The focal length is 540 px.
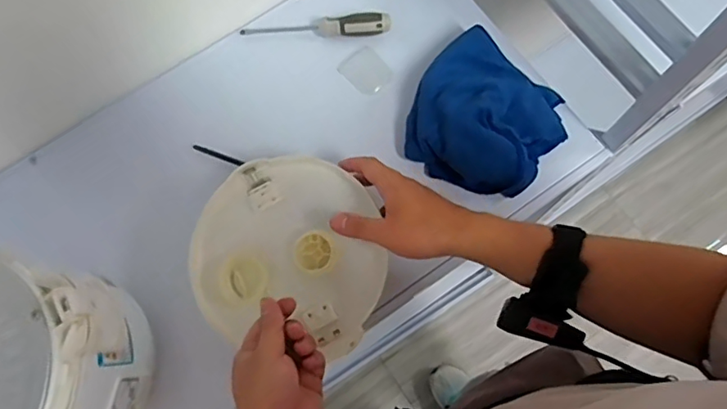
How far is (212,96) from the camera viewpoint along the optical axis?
72.7 cm

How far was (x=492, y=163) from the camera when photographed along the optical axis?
579 millimetres

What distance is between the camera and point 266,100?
718mm

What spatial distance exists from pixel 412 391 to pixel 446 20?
108.9 centimetres

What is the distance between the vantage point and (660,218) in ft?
5.197

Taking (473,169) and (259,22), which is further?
(259,22)

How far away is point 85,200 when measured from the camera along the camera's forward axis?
696 millimetres

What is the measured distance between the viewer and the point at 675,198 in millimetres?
1737

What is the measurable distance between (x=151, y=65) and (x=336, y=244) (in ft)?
1.634

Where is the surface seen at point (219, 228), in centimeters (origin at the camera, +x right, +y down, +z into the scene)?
(-15.7, 2.6, 58.4)

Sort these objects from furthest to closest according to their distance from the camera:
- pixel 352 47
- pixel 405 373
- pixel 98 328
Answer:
pixel 405 373
pixel 352 47
pixel 98 328

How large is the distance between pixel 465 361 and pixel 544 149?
98.4 centimetres

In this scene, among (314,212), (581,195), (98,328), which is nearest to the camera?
(98,328)

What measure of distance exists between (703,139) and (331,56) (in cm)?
147.2

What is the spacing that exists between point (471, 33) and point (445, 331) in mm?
977

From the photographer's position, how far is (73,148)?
2.229ft

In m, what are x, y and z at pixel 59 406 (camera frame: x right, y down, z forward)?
(-0.226, 0.150, 0.401)

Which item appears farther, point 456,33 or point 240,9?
point 240,9

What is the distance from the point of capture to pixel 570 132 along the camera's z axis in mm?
642

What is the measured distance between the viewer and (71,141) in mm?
677

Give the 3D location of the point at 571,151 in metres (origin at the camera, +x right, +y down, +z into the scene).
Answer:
(0.249, -0.063, 0.643)

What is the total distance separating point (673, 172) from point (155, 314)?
1628 mm

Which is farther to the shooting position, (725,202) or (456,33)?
(725,202)
